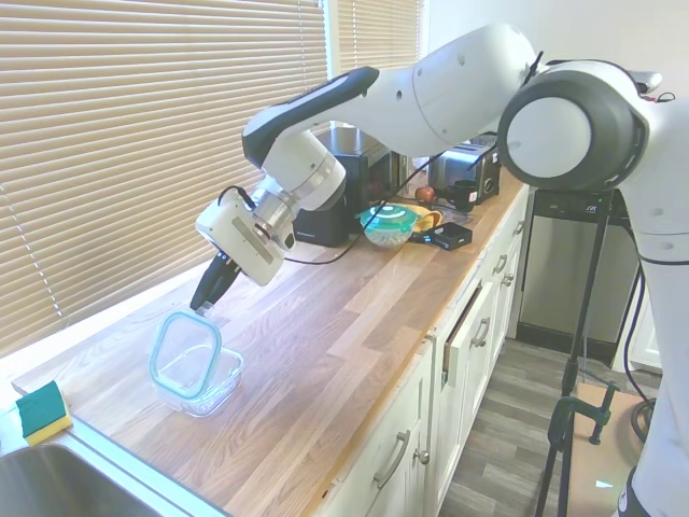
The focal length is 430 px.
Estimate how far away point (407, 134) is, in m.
0.510
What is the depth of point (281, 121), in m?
0.590
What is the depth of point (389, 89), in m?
0.507
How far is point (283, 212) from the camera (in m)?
0.729
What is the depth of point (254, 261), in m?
0.750
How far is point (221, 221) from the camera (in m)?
0.656
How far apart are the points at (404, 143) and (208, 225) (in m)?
0.317
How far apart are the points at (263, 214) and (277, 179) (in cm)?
7.8
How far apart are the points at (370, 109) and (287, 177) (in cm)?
18.7
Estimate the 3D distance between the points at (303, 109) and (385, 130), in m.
0.121
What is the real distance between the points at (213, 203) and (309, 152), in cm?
17.1
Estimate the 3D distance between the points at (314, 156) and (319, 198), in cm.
6.5
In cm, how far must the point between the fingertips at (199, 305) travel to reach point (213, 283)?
4.4
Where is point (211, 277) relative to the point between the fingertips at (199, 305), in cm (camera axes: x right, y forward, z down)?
2.1, -0.4, -4.6
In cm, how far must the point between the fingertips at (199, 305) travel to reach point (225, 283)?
5.4
